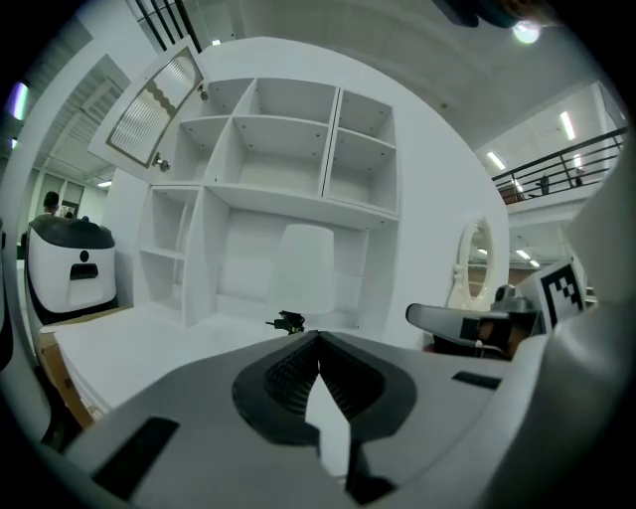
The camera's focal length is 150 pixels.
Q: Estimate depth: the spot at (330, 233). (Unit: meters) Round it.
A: 0.30 meters
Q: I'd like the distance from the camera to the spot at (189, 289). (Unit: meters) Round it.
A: 0.41 meters
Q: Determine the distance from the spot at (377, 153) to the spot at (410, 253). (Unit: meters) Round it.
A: 0.52 meters
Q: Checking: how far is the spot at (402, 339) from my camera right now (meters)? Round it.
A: 0.72 meters
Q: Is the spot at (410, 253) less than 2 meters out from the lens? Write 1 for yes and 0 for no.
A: 1
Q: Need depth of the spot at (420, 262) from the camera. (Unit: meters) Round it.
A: 0.73 meters
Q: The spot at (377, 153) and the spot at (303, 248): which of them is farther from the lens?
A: the spot at (377, 153)
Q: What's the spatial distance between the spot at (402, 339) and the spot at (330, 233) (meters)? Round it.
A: 0.81 meters
